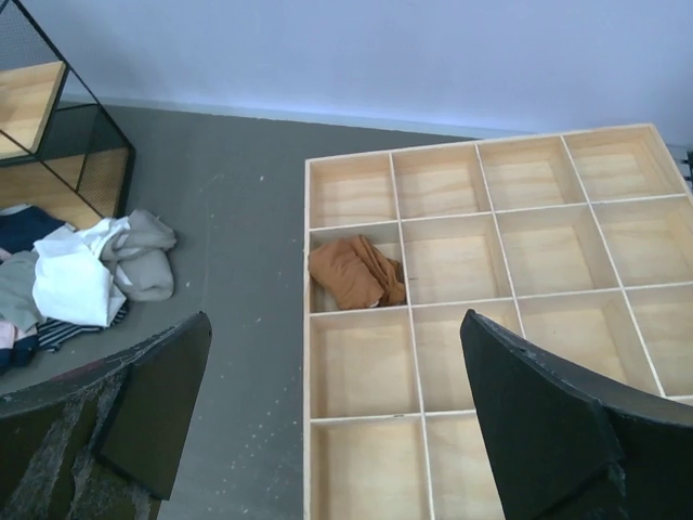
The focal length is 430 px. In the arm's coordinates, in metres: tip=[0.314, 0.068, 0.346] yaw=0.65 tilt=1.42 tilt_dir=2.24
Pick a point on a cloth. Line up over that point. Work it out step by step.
Cloth: pixel (364, 281)
Spot straight below the gripper: (376, 449)
Offset right in the picture ≈ -0.005 m
Offset up in the picture ≈ 0.160 m
Picture right, in the arm's axes = (cos(yaw), sin(yaw)) = (cos(0.65), sin(0.65)) = (0.796, 0.605)
Picture up, in the arm's axes = (-sin(yaw), cos(yaw)) = (-0.605, 0.796)
Move = offset right · picture right + offset up · picture up = -0.005 · (0.796, 0.605) + 0.160 · (-0.605, 0.796) = (-0.101, 0.124) m
Target = tip + move = (0.314, 0.068) + (-0.101, 0.124) = (0.213, 0.192) m
Distance to move = √((-0.101)² + 0.124²) = 0.160 m
Lined up before the move (within 0.02 m)? 0.160 ≥ 0.02, so no
